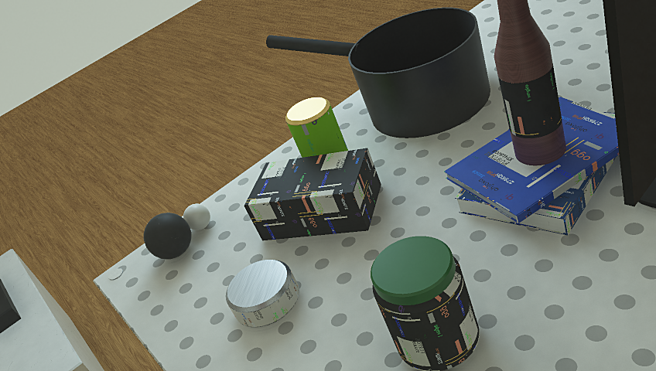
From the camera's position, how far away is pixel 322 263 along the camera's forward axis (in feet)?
2.69

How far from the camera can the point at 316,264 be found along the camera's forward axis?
821 millimetres

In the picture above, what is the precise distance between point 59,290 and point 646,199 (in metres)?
2.40

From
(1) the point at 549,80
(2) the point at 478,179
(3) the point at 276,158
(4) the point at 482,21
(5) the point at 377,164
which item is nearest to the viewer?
(1) the point at 549,80

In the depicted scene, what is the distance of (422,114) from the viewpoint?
0.95m

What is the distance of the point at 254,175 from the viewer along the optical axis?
1048 mm

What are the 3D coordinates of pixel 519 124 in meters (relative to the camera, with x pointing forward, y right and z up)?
(0.746, 0.220, 0.070)

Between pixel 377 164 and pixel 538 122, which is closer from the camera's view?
pixel 538 122

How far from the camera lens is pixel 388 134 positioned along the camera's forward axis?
1.00m

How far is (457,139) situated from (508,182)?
18.3 cm

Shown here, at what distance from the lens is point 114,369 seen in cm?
211.8

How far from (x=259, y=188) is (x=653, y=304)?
0.50 meters

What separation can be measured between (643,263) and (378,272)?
27.3 centimetres

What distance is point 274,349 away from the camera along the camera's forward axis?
2.394 feet

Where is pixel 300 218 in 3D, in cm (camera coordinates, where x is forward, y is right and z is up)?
(85.4, -3.6, -4.3)

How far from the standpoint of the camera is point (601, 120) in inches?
31.44

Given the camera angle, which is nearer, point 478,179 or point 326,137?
point 478,179
